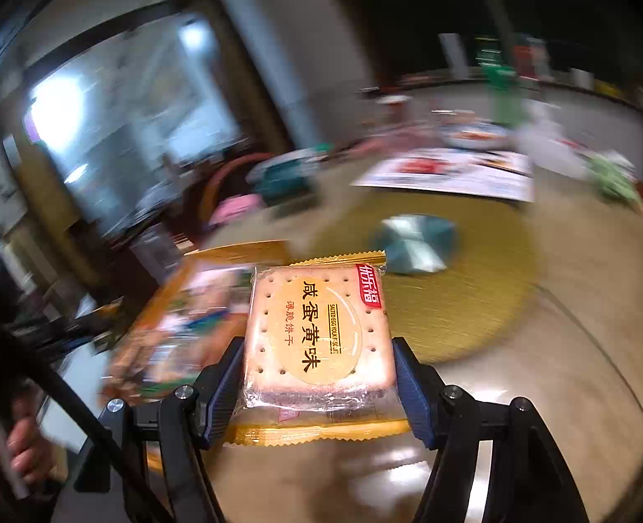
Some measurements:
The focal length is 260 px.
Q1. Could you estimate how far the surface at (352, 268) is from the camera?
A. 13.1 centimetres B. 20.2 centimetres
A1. A

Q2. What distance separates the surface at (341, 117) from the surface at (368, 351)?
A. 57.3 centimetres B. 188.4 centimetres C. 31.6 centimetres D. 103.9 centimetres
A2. B

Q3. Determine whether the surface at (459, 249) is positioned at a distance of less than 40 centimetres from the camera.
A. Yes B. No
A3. A

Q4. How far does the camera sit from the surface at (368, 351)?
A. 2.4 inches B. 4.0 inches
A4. B

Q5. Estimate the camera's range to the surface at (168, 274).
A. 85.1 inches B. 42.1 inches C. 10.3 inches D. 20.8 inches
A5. D

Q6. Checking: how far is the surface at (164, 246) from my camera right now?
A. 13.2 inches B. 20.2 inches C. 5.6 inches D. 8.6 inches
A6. B

